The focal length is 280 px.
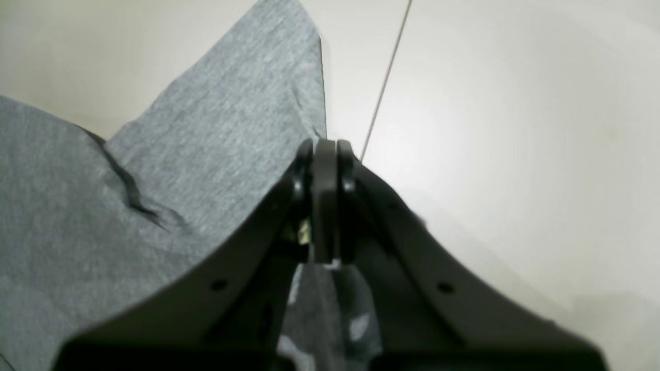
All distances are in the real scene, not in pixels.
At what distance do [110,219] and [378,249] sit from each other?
0.185 m

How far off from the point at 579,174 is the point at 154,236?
0.764 feet

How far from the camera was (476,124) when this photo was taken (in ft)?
0.467

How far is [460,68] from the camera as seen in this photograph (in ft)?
0.473

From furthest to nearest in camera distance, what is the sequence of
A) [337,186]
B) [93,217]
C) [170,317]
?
[93,217]
[337,186]
[170,317]

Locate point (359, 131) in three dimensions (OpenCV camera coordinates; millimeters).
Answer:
(16, -29, 152)

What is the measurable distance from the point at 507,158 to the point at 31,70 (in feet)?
1.030

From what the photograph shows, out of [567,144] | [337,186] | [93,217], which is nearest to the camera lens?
[337,186]

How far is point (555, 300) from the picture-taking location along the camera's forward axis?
0.133 metres

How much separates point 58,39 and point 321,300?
250 millimetres

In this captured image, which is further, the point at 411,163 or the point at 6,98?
the point at 6,98

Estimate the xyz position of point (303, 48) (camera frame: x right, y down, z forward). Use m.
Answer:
(-0.015, -0.077, 0.158)

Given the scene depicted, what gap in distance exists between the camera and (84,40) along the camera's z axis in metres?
0.189

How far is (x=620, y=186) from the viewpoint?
0.426 ft

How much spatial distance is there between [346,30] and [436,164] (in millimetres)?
88

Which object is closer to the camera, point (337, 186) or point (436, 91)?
point (337, 186)

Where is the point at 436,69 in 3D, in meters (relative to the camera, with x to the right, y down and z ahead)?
(0.055, -0.061, 0.146)

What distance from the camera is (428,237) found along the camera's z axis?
2.82 inches

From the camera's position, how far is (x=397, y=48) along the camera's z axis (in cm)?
15.0

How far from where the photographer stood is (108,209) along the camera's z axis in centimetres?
18.0

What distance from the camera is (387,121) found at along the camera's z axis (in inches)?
5.91

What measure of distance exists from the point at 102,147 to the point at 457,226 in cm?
22.5

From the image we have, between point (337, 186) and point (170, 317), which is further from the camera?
point (337, 186)
